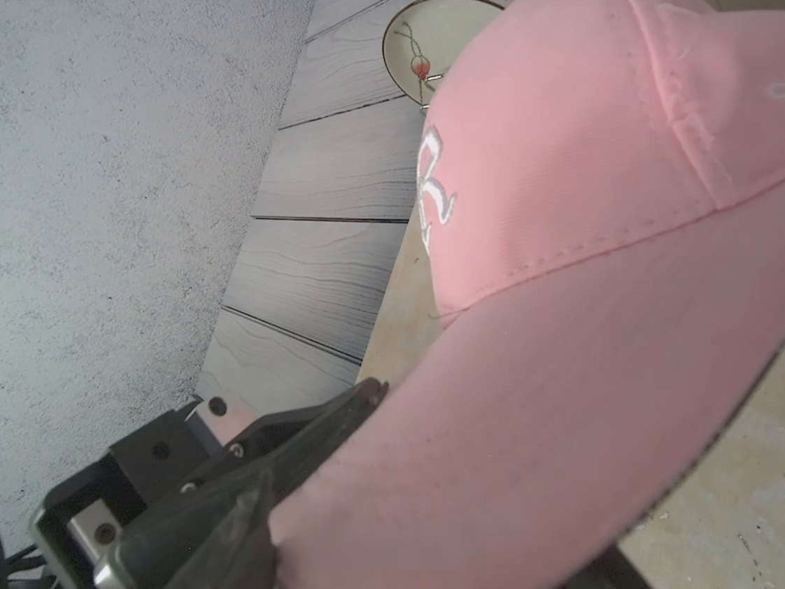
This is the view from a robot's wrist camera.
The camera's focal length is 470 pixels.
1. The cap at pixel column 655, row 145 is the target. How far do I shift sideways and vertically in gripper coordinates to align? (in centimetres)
4.9 centimetres to the right, 6.0 centimetres up
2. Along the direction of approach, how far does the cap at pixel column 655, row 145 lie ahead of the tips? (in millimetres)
32 millimetres
